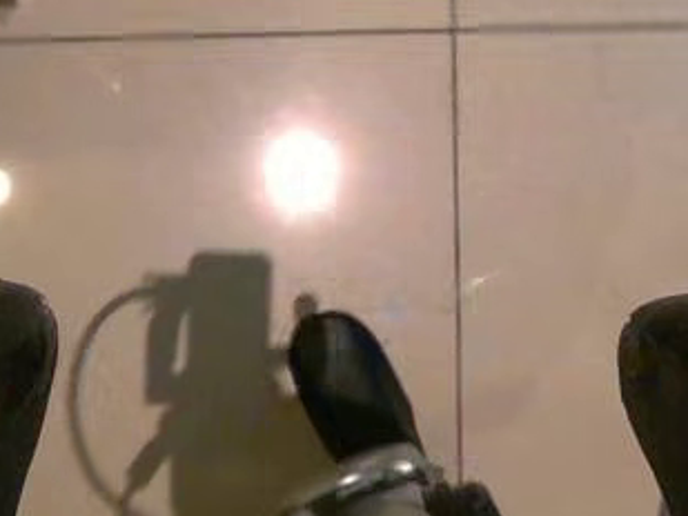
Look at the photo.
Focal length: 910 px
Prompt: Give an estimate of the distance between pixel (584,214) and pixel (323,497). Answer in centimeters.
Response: 38.2 centimeters

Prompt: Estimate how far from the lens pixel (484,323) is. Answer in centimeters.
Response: 64.5 centimeters

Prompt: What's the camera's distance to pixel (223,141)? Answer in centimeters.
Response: 61.0 centimeters

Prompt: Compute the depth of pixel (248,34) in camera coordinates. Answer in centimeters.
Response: 60.4 centimeters

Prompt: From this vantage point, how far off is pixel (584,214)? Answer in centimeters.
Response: 64.3 centimeters

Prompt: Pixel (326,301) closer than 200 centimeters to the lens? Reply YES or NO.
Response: YES

